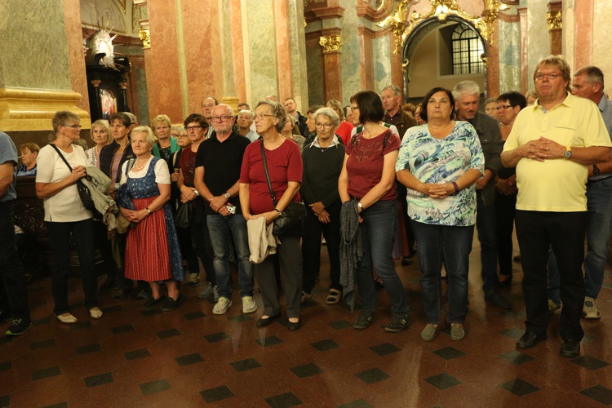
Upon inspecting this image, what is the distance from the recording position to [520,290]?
17.1 feet

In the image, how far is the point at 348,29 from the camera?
17.3 meters

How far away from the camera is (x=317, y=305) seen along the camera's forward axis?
199 inches

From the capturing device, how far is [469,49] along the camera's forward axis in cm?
2445

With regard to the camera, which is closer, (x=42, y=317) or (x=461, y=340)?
(x=461, y=340)

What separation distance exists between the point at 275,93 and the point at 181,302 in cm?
725

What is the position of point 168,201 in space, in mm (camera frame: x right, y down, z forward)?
(-1270, -26, 5125)

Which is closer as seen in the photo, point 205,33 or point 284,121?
point 284,121

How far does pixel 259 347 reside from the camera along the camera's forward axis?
4145 millimetres

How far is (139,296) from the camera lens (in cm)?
550

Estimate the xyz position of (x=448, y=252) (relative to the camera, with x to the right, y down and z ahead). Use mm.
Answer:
(1030, 351, 4016)

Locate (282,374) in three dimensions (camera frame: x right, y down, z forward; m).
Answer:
(-0.15, 1.12, 3.67)

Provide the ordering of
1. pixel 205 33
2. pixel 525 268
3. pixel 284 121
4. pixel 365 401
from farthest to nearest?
pixel 205 33 → pixel 284 121 → pixel 525 268 → pixel 365 401

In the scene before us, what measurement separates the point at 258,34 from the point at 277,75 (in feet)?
3.21

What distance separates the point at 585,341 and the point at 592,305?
0.53m

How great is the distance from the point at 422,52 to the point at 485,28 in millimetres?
7321

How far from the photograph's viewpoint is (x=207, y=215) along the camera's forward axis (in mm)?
4977

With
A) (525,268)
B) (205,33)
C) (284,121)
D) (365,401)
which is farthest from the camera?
(205,33)

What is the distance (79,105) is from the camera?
7652mm

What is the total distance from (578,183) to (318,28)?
14.6m

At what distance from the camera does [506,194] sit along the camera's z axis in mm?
5145

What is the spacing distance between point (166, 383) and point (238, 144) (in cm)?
213

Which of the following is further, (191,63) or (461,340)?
(191,63)
